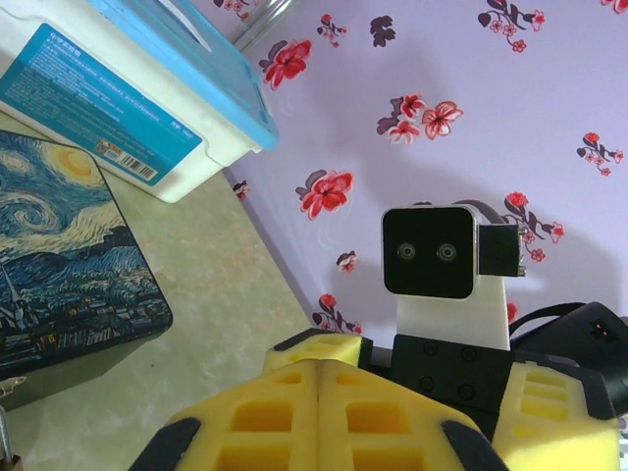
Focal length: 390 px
Question: Now find how far the container at (x=129, y=88) is from the spot at pixel (x=283, y=175). Answer in a sentence.
Answer: That's roughly 401 mm.

Question: what depth is the container at (x=129, y=88) at
Tell me briefly.
Answer: Estimated at 401 mm.

Question: I'd like the distance from the camera to the painted box at (x=59, y=246). Tell me briefly.
Answer: Estimated at 256 mm.

Question: Work out how far the spot at pixel (x=371, y=283) is from the camera's viewpoint. Tell me briefly.
Answer: About 716 mm from the camera.

Question: In this image, which is closer: the spot at pixel (x=537, y=255) or the spot at pixel (x=342, y=170)? Answer in a sentence.
Answer: I'd say the spot at pixel (x=537, y=255).

Question: How far into the scene is the spot at pixel (x=406, y=77), counting from the camera? Answer in a sentence.
Answer: It's 689 mm away.

